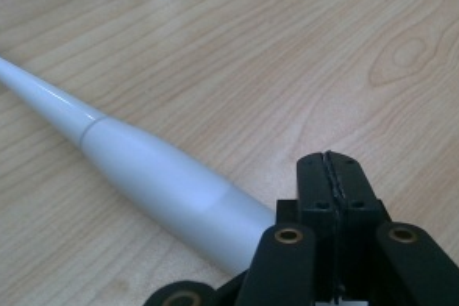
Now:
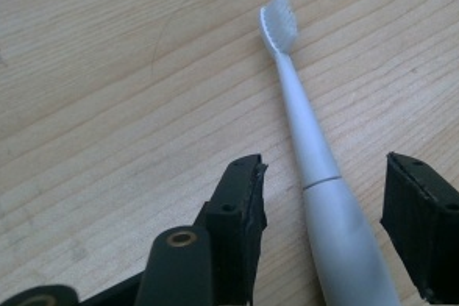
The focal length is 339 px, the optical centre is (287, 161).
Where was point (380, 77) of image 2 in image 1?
[106, 104]
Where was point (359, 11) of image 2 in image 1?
[88, 42]
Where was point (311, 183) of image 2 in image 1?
moved
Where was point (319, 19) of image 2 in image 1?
[38, 55]
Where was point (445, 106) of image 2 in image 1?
[181, 124]
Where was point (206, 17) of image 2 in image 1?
out of view
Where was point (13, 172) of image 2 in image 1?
out of view
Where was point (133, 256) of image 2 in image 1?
out of view
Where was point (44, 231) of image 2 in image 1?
out of view
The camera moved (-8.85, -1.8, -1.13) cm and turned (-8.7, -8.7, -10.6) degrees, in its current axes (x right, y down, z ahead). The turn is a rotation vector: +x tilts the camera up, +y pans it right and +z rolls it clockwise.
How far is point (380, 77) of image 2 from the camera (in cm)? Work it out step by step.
Match in image 1: (106, 104)
Lens distortion: small
Corrected for the turn = (106, 104) rotated by (8.7, 8.7, 10.6) degrees = (179, 27)
Shift in x = 179 - 380 = -201 px
Pixels from centre = 179 - 287 = -108 px
Depth = (focal length × move right - pixels from centre × move ahead) / shift = (339 × (-8.85) - (-108) × (-1.13)) / (-201) = (-3000.15 - 122.04) / (-201) = -3122.19 / (-201) = 15.5 cm
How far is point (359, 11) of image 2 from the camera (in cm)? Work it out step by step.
Match in image 1: (88, 42)
Lens distortion: small
Corrected for the turn = (88, 42) rotated by (8.7, 8.7, 10.6) degrees = (169, -39)
Shift in x = 169 - 359 = -190 px
Pixels from centre = 169 - 287 = -118 px
Depth = (focal length × move right - pixels from centre × move ahead) / shift = (339 × (-8.85) - (-118) × (-1.13)) / (-190) = (-3000.15 - 133.34) / (-190) = -3133.49 / (-190) = 16.5 cm
